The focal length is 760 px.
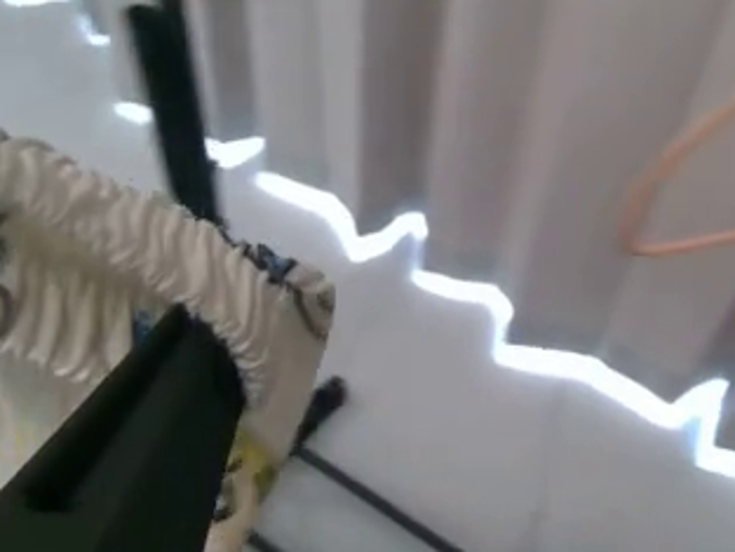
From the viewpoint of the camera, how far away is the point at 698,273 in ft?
3.031

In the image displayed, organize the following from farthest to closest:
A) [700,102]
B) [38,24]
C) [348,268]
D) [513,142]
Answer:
1. [38,24]
2. [348,268]
3. [513,142]
4. [700,102]

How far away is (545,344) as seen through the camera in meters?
1.171

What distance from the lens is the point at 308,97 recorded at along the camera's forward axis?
1.231 m

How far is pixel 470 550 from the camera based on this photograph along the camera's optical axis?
101.6 centimetres

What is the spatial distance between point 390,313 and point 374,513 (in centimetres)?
33.0

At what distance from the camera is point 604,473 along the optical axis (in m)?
1.066

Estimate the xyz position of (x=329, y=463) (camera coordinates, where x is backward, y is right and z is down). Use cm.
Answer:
(-110.0, -5.3, 26.6)

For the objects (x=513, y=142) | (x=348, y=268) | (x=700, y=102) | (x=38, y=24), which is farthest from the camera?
(x=38, y=24)

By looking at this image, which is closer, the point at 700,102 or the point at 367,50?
the point at 700,102

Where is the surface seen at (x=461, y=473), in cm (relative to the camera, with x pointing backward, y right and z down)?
(-108.3, 13.3, 28.2)

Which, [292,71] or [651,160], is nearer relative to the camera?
[651,160]

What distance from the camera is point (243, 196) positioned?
1.404 meters

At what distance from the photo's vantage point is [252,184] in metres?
1.417

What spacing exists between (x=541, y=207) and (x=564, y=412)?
0.321m

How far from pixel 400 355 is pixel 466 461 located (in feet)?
0.663

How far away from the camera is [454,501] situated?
1.060 m

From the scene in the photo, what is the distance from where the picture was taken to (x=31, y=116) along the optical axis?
1.534m

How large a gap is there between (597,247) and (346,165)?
1.455 feet

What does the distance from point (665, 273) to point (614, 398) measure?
25.9 cm

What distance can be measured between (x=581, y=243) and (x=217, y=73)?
0.710m

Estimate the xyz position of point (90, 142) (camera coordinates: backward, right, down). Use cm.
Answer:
(-149.2, -49.7, -24.4)
